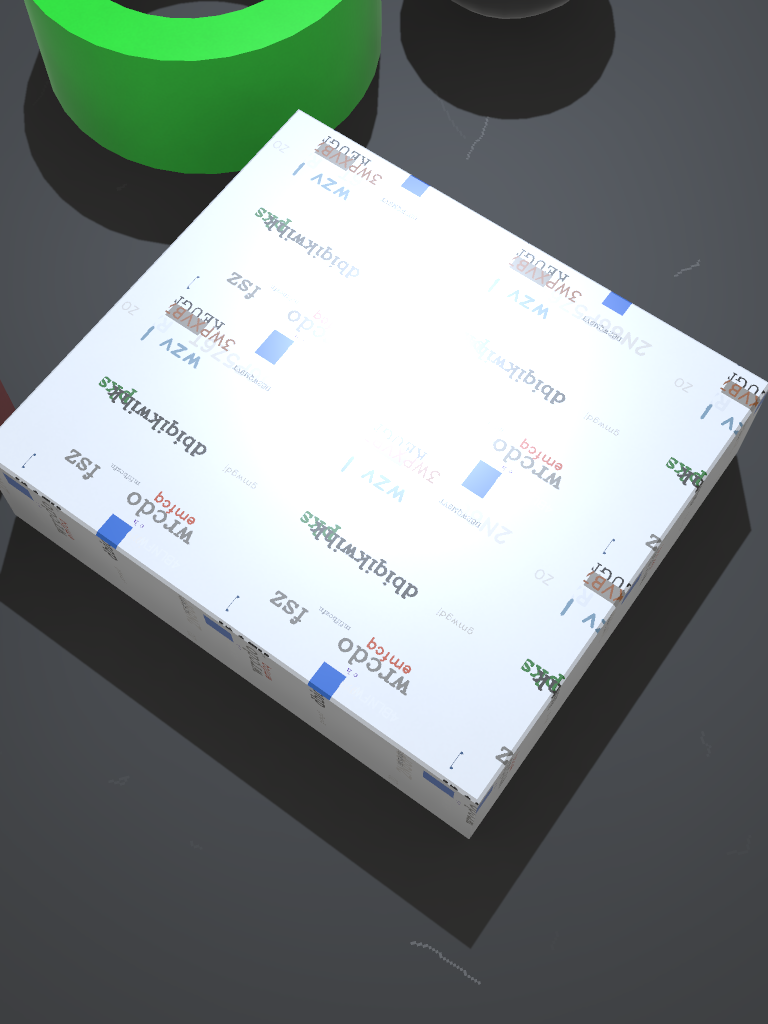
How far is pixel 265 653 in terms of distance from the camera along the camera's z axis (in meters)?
0.316

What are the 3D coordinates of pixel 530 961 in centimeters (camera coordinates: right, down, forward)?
(3.4, 10.5, 32.5)

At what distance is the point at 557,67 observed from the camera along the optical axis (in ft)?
1.424

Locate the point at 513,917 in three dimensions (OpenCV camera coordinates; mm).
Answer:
(31, 96, 329)

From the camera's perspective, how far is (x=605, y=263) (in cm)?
40.4

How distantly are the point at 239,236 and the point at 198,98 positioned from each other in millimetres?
53

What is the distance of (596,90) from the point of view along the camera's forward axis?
1.411 ft

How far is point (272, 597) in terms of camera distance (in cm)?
32.1

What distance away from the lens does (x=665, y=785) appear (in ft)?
1.121

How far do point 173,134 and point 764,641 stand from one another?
0.217 metres

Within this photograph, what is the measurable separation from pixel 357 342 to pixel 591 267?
0.091 meters

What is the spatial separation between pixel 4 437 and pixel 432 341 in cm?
10.7

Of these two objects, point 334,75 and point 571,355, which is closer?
point 571,355

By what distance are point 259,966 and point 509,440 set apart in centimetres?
13.7

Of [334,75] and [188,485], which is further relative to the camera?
[334,75]

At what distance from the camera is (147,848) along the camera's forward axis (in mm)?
336

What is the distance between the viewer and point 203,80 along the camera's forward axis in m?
0.381

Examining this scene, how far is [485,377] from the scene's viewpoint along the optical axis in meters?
0.344

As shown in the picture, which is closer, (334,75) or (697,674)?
(697,674)

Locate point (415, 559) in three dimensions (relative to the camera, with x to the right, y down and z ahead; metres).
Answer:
(0.007, 0.011, 0.324)

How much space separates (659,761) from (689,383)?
0.306ft
